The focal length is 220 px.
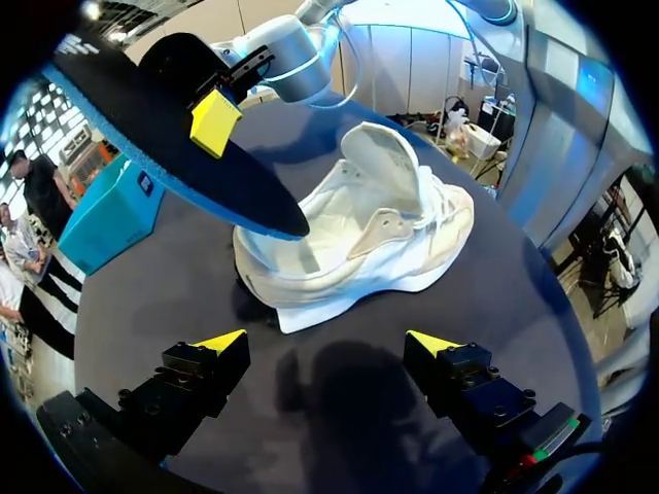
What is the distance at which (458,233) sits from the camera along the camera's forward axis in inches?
8.24

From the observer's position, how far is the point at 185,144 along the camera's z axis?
71 mm

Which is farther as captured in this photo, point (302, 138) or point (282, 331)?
point (302, 138)

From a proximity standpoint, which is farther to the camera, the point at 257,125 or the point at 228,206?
the point at 257,125

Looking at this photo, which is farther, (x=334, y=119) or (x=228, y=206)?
(x=334, y=119)

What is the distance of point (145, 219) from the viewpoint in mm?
332

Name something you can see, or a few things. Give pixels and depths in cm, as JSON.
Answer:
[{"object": "shoe", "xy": [360, 242], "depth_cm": 15.6}]

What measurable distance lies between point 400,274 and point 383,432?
160 millimetres

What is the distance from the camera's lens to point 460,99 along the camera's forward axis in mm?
1693

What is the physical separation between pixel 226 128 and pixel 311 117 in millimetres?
571

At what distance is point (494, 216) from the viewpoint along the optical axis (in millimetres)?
283

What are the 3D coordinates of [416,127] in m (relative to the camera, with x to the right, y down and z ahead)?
(1.038, -1.461, 2.090)

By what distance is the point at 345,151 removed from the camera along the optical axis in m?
0.169

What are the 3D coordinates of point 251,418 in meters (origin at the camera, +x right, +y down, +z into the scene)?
(-0.078, 0.172, 0.166)

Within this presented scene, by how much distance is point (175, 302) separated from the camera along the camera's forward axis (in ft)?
0.826

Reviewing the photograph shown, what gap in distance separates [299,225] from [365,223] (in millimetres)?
120

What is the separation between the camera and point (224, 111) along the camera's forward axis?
93mm

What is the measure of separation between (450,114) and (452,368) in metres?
2.621
